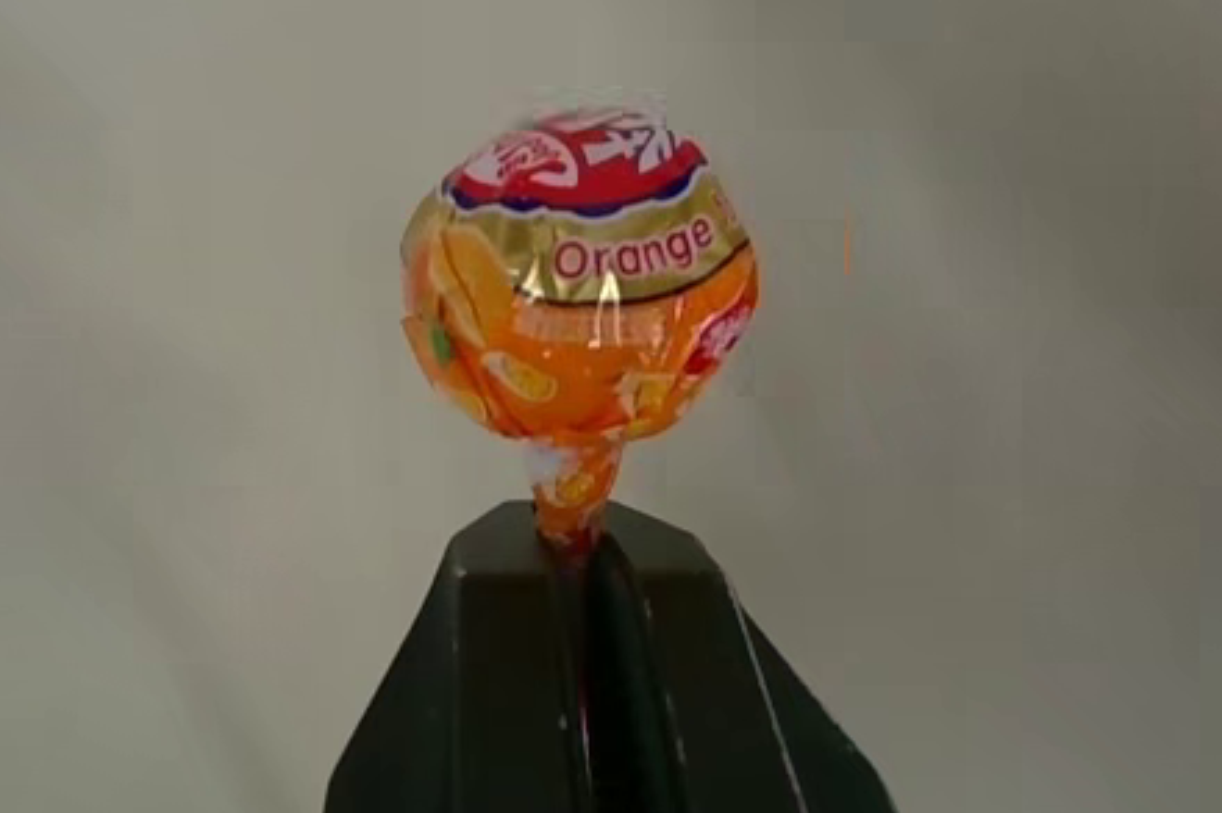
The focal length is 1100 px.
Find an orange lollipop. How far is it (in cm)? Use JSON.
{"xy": [579, 312], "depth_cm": 7.9}
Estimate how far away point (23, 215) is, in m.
0.127
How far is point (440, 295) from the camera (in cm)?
8.4
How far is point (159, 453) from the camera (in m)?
0.127
